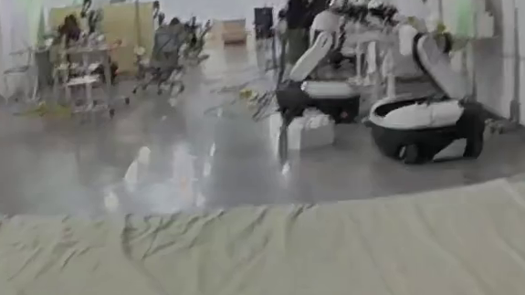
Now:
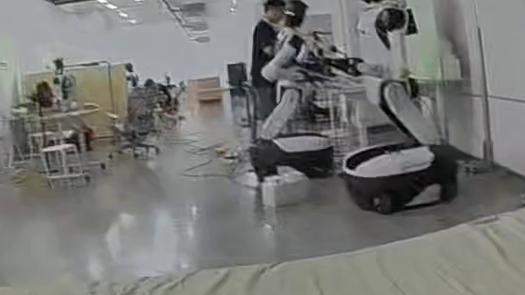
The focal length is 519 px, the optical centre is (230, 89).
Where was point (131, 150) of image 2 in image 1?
[155, 86]
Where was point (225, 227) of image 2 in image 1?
[247, 168]
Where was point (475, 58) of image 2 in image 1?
[508, 18]
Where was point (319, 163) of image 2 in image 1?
[345, 109]
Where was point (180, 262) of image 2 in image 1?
[196, 200]
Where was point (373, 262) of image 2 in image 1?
[412, 209]
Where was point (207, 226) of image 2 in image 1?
[226, 166]
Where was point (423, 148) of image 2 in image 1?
[452, 102]
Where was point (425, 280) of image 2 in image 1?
[463, 232]
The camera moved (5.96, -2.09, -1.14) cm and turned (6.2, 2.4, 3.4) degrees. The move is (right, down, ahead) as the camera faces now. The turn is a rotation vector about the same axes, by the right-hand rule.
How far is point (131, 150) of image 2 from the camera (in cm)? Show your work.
Match in image 1: (155, 86)
Lens distortion: small
Corrected for the turn = (155, 86) rotated by (-6.2, -2.4, -3.4) degrees = (134, 148)
Parallax in x = 134 - 131 = 3 px, too small to triangulate
Depth by eye ~ 719.9 cm
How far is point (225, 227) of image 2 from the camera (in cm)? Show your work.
Match in image 1: (247, 168)
Lens distortion: small
Corrected for the turn = (247, 168) rotated by (-6.2, -2.4, -3.4) degrees = (232, 226)
Parallax in x = 232 - 225 = 7 px, too small to triangulate
Depth by eye ~ 335.2 cm
